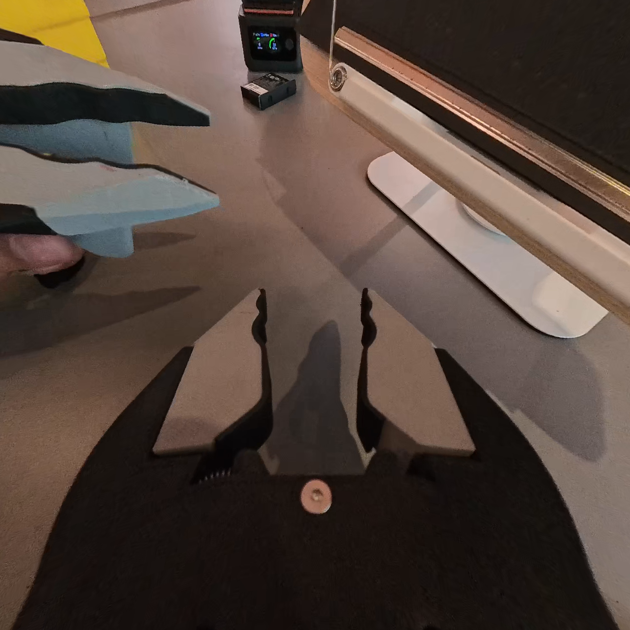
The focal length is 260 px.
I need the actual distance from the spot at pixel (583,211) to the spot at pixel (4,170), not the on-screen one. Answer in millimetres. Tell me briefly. Best guess: 221 mm.
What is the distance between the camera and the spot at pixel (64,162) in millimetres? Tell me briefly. 99 mm.
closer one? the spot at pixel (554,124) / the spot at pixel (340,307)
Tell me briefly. Looks like the spot at pixel (554,124).
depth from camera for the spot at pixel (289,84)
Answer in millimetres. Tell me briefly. 308 mm.
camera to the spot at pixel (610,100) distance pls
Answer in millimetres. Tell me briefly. 102 mm or so.
